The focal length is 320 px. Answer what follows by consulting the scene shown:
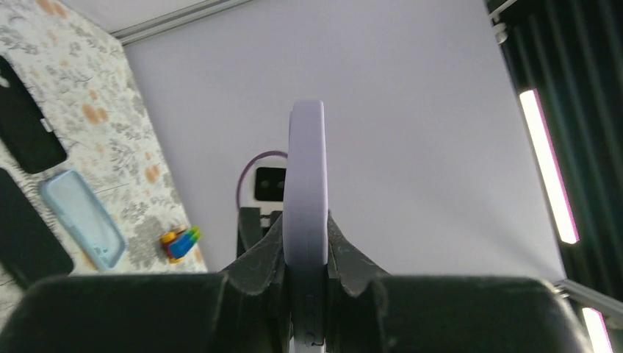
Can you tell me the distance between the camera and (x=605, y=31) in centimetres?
169.2

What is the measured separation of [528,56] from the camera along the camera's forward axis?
7.246ft

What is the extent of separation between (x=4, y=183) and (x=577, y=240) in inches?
121.48

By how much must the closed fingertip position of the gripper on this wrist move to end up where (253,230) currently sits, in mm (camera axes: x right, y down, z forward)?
(-53, 28, 143)

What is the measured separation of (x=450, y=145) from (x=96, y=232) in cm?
81.4

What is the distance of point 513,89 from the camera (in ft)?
2.772

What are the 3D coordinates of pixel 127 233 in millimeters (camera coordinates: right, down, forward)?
(-326, 94, 551)

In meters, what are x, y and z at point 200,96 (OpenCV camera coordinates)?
(-0.299, -0.221, 0.839)

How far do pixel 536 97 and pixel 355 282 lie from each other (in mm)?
2802

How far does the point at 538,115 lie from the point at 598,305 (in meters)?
1.975

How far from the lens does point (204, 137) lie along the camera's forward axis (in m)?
0.845

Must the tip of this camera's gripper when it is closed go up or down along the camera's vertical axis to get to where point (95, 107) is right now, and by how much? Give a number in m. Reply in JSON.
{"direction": "up", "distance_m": 0.156}

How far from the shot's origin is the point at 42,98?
0.463 m

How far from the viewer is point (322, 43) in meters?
0.836

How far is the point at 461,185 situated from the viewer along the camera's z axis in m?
0.860

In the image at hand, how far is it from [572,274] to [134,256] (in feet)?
10.493

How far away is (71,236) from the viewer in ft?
1.395

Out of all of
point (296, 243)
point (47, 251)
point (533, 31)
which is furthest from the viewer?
point (533, 31)

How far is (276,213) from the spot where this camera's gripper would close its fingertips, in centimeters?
17.4

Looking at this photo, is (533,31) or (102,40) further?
(533,31)

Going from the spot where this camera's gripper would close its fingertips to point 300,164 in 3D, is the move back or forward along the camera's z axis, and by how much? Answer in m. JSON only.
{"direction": "back", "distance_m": 0.050}

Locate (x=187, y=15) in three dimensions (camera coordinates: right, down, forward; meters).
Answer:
(-0.321, -0.420, 0.803)

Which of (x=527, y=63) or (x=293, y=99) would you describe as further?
(x=527, y=63)

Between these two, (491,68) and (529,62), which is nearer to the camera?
(491,68)

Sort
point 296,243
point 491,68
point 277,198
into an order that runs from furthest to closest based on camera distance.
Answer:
1. point 491,68
2. point 277,198
3. point 296,243

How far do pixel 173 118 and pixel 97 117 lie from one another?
265 mm

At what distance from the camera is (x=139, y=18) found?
76.9 centimetres
